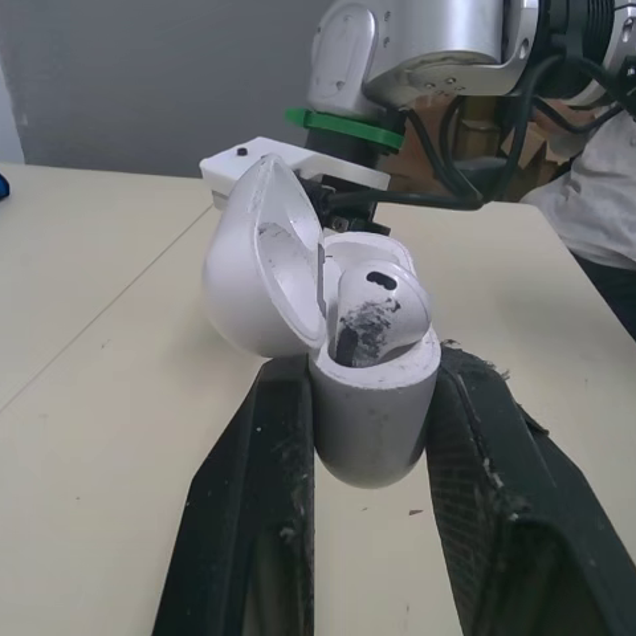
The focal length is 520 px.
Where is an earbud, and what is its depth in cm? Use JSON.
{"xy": [384, 305], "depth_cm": 7.6}
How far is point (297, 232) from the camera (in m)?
0.090
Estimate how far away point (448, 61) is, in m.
0.245
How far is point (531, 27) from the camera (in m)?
0.240
